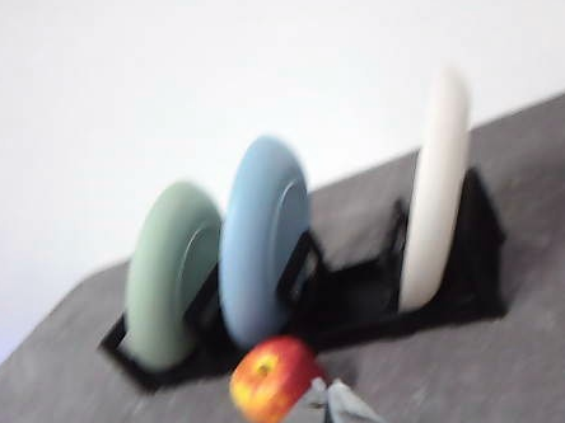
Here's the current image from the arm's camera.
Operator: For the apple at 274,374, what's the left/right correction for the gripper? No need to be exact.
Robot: For the apple at 274,374: 4 cm to the left.
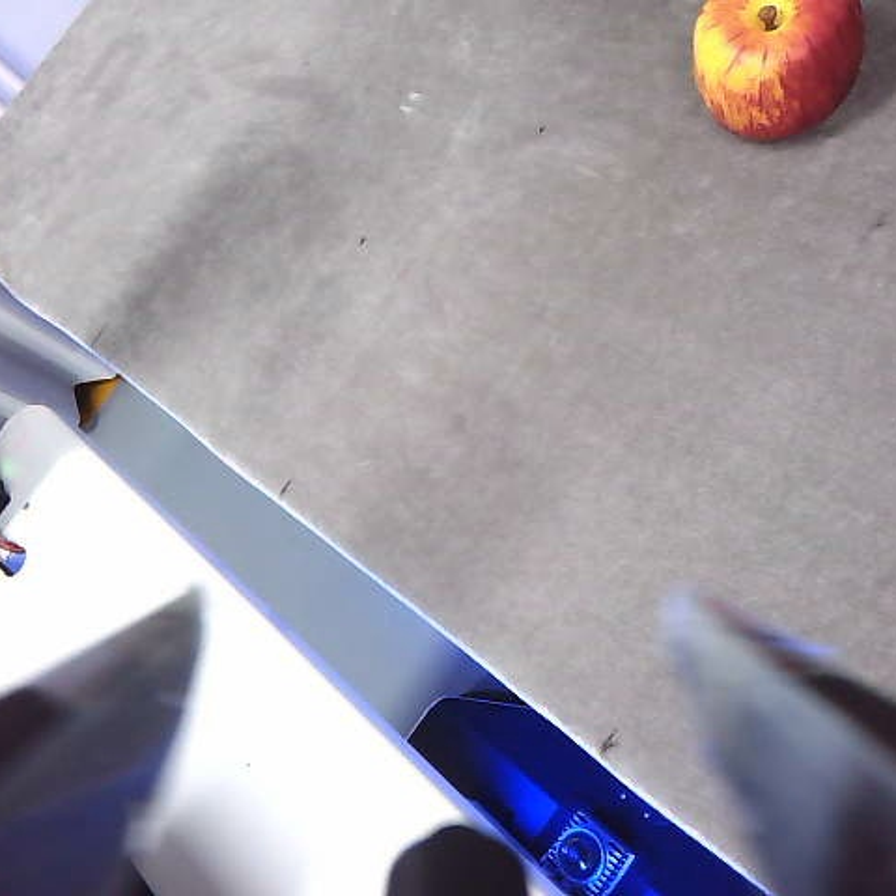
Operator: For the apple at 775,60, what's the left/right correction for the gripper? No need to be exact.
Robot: For the apple at 775,60: 14 cm to the right.
